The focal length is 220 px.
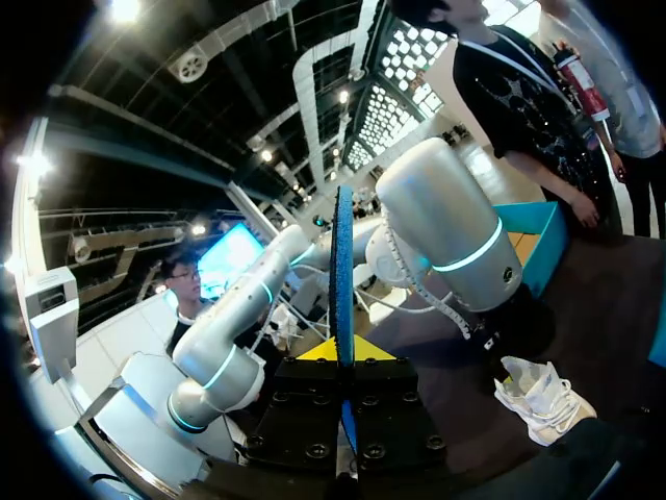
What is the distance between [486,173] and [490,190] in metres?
0.91

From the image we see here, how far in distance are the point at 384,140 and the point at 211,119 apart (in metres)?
5.92

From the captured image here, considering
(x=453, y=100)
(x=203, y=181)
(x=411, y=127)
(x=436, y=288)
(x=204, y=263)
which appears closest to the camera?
(x=436, y=288)

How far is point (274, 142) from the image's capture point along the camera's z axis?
619.8 cm

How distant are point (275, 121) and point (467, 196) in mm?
6699

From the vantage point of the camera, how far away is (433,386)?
0.50 m

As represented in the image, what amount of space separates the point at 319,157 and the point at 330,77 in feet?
10.27

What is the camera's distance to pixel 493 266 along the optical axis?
0.18m

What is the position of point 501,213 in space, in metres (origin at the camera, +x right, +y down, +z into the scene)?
(0.599, -0.168, 0.694)

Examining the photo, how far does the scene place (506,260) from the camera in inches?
7.11

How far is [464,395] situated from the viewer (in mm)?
404

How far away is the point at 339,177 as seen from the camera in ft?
25.50

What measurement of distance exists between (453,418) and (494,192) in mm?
3425

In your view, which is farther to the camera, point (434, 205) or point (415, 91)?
point (415, 91)

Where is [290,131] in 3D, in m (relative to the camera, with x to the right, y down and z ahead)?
(-1.892, -4.125, 6.284)

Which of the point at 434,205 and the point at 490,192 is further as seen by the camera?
the point at 490,192

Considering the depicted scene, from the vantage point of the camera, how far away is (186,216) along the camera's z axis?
576.2 cm

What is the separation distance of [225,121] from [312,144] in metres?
3.47

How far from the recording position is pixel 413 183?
178 mm

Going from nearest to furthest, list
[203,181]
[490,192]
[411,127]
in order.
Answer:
[490,192] < [203,181] < [411,127]

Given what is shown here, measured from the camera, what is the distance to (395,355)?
73.5 cm

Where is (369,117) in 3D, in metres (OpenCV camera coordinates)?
(0.831, -5.198, 7.017)

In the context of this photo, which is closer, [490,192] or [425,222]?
[425,222]
